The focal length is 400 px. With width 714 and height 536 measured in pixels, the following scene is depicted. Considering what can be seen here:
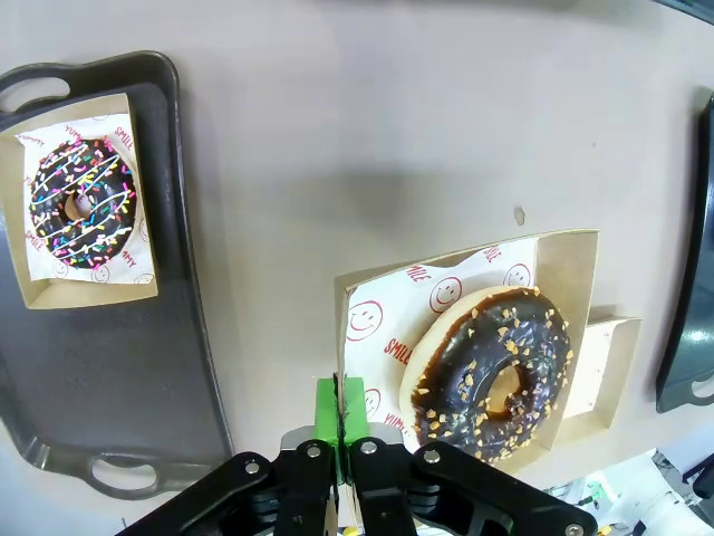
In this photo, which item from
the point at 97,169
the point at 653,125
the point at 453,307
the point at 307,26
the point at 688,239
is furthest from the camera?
the point at 688,239

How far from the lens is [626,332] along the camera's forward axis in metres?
0.35

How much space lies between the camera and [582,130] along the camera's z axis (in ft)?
0.97

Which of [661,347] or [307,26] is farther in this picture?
[661,347]

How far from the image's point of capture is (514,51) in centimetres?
27.2

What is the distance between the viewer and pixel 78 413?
33.4cm

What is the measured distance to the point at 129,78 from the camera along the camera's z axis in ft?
0.80

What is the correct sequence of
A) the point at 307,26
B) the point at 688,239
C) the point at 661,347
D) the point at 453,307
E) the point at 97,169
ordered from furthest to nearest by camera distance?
the point at 661,347, the point at 688,239, the point at 307,26, the point at 97,169, the point at 453,307

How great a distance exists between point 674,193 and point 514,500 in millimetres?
412

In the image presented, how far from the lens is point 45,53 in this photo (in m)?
0.23

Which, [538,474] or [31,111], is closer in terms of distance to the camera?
[31,111]

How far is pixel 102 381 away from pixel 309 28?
352 millimetres

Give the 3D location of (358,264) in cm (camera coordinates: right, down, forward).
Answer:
(0.7, -0.9, 31.7)

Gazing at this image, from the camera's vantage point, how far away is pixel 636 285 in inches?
13.84

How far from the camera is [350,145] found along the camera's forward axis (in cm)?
28.7

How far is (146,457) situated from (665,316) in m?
0.60

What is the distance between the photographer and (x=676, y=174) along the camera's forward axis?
0.31 meters

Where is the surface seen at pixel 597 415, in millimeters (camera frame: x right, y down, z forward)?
(286, 162, 388)

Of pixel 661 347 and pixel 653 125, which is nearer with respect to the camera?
pixel 653 125

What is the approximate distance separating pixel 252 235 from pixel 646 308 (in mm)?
412

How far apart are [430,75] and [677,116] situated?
0.28 meters

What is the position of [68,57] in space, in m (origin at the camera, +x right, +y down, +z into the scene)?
(-0.228, -0.177, 0.236)

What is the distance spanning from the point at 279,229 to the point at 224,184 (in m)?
0.05
